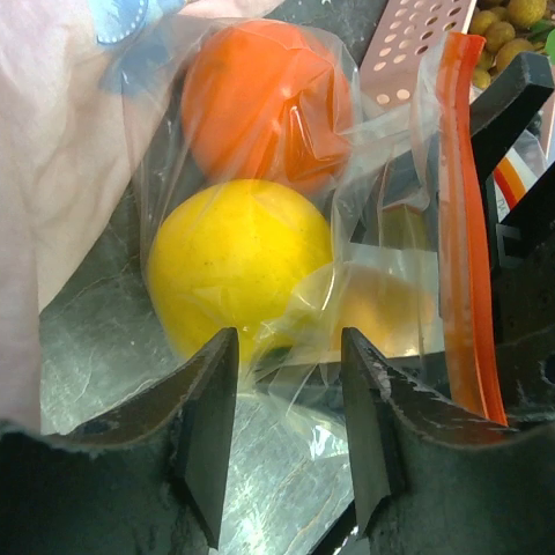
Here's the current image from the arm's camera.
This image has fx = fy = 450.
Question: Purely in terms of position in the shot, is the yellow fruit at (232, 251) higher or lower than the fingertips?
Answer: Higher

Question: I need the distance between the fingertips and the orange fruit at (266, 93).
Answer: Around 10.4 centimetres

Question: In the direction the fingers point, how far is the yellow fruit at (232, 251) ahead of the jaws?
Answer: Around 2.8 centimetres

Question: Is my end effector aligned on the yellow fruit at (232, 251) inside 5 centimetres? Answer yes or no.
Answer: Yes

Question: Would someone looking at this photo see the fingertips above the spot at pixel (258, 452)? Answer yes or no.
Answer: Yes

